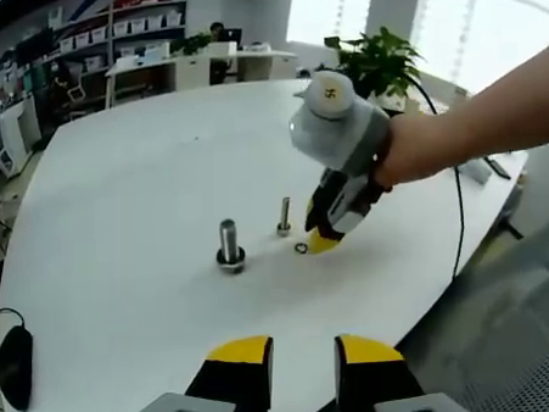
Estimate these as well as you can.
- the point at (331, 209) z distance from camera: 25.7 cm
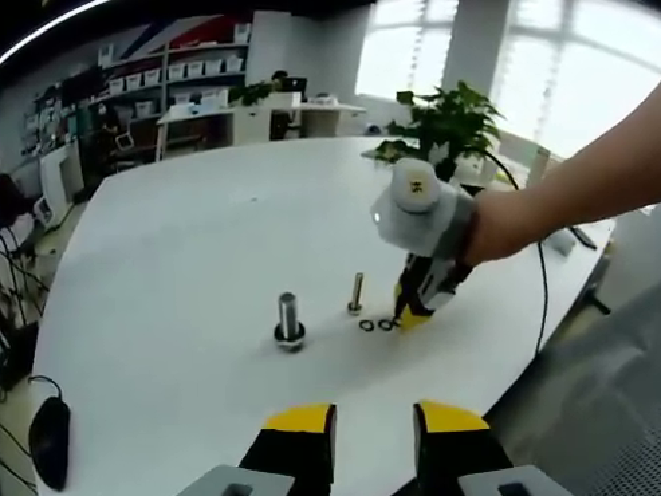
- the point at (178, 487) z distance from camera: 15.6 cm
